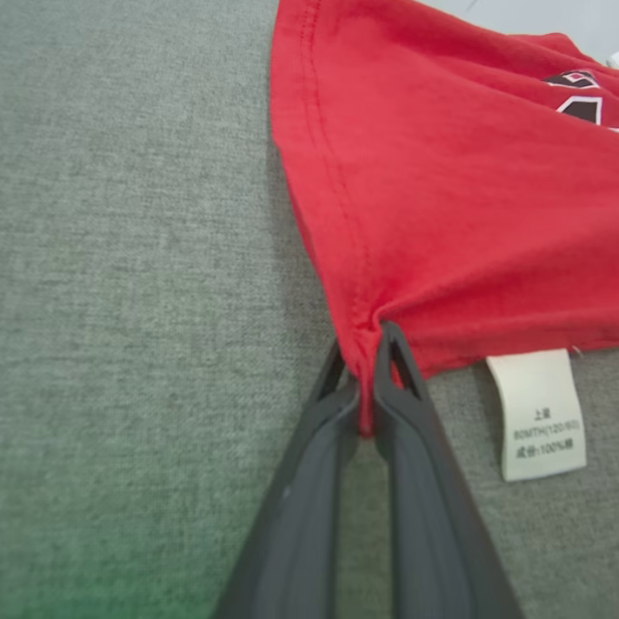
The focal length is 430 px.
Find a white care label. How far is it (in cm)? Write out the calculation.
Pixel: (545, 430)
Edges: (529, 353), (546, 474)
Apparent size = √((546 - 529)² + (474 - 353)²) = 122 px
Physical size ≈ 3.2 cm
Depth = focal length · physical size / apparent size = 430 · 3.2 / 122 = 11.3 cm
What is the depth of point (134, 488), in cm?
8.3
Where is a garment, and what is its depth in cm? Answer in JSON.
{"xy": [545, 204], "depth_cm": 16.2}
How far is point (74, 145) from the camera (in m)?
0.125
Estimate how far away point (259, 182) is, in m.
0.136
